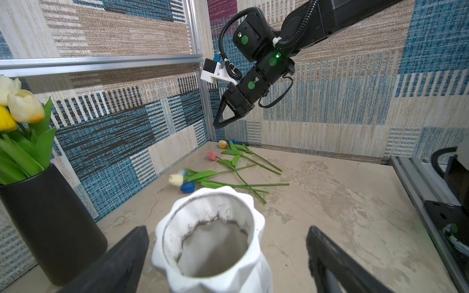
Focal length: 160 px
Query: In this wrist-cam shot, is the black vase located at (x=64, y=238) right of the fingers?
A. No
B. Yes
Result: A
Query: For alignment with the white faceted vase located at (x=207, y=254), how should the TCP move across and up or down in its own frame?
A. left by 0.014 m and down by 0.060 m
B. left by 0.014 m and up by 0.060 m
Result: A
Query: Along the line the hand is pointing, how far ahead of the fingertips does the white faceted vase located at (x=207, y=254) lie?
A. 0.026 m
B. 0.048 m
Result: A
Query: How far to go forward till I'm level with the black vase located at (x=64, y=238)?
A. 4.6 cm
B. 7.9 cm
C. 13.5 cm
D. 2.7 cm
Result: C
